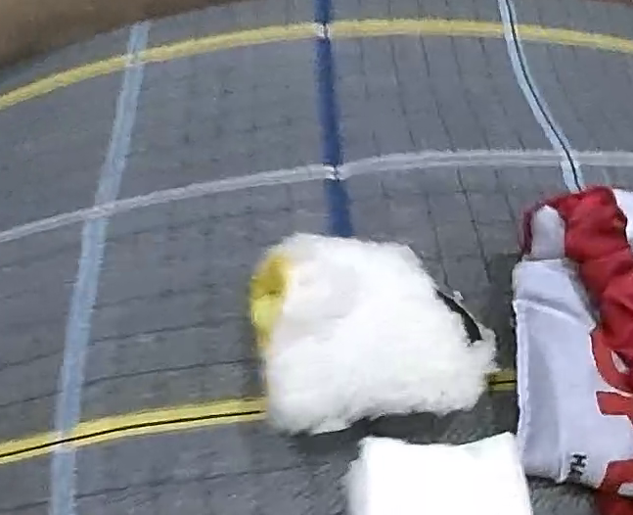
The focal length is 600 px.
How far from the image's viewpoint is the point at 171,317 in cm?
21.6

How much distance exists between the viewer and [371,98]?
0.29 metres

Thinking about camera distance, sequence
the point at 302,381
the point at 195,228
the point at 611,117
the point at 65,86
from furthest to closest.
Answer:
1. the point at 65,86
2. the point at 611,117
3. the point at 195,228
4. the point at 302,381

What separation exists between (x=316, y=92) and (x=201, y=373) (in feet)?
0.53

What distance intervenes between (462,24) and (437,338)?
23.3 centimetres

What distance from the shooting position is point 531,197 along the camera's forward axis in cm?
24.2

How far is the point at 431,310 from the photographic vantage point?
16.0 centimetres

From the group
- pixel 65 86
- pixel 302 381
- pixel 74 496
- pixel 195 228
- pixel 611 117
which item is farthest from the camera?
pixel 65 86

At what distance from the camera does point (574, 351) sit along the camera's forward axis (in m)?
0.17

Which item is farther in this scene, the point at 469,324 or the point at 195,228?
the point at 195,228

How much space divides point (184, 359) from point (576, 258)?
13.5 cm

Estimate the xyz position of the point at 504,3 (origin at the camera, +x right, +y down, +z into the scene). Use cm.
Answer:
(10.0, -16.1, 33.3)

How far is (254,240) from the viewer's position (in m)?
0.24

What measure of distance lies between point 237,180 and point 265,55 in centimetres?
9.3

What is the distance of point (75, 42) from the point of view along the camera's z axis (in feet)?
1.10

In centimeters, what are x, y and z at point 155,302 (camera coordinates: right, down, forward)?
(-6.1, 1.4, 22.2)

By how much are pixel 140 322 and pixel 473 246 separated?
0.418 ft

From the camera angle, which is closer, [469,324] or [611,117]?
[469,324]

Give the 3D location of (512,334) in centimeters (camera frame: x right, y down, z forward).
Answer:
(6.7, 2.6, 19.8)

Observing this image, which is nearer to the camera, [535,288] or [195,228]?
[535,288]

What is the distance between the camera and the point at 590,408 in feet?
0.52

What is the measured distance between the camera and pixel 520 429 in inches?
6.24

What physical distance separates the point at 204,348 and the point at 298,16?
21.0 centimetres
